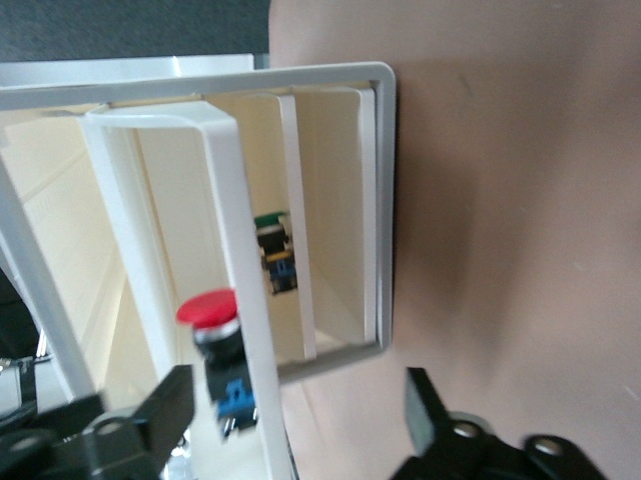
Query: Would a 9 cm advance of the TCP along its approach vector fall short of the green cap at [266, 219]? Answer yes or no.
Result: yes
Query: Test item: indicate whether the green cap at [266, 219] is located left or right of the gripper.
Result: I'm going with left.
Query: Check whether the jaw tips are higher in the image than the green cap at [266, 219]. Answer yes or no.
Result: No.
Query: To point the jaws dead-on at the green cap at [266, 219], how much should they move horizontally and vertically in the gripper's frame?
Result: It's 4.4 cm to the left and 6.7 cm up.
